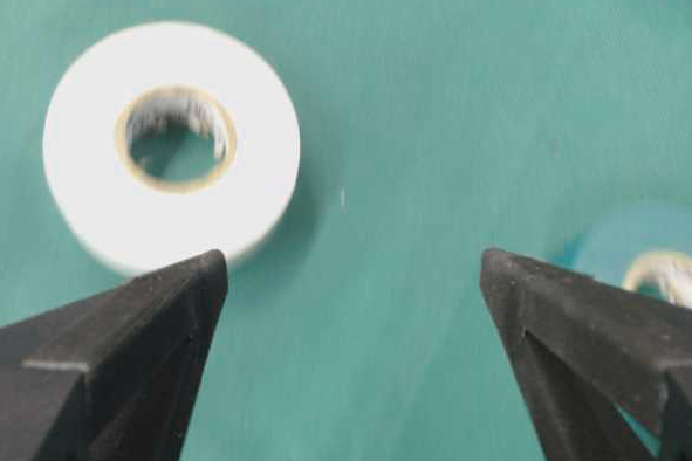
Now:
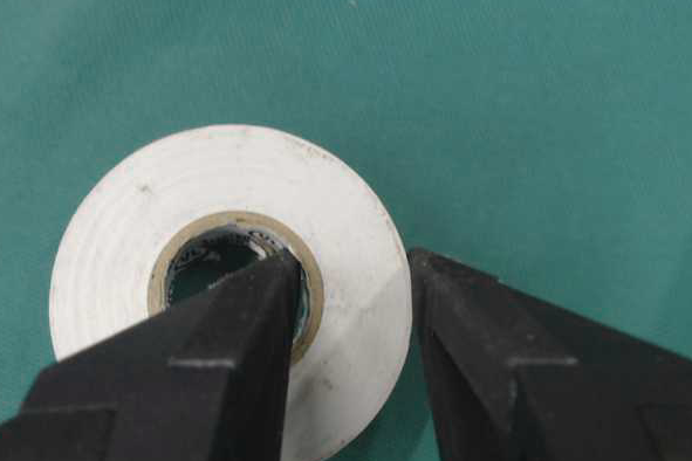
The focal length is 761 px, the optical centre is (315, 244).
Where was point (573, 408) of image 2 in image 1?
on the gripper
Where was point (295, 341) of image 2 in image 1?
moved
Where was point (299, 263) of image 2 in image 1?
moved
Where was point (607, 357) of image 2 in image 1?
on the gripper
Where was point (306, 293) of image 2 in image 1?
moved
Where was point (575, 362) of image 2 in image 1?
on the gripper
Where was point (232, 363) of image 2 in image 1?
on the gripper
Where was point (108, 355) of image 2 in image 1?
on the gripper
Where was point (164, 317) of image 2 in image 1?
on the gripper
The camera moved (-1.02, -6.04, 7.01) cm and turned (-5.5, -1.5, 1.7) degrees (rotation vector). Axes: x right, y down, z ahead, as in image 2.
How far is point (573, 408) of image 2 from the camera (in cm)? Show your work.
In image 1: it moves with the camera, so can't triangulate
Depth ≈ 7.9 cm
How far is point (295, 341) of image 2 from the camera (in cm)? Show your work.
In image 1: it moved, so can't triangulate
Depth ≈ 14.8 cm
